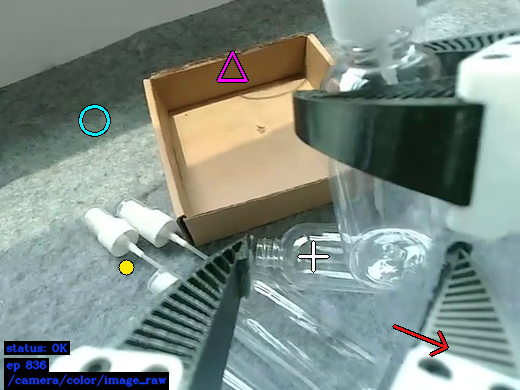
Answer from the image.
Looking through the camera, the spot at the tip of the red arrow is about 7.7 cm away.
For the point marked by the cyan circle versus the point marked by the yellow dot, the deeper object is the point marked by the cyan circle.
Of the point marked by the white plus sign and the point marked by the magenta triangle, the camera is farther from the point marked by the magenta triangle.
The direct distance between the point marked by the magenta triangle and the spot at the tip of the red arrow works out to 30.1 cm.
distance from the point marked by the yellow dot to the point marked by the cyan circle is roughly 16.3 cm
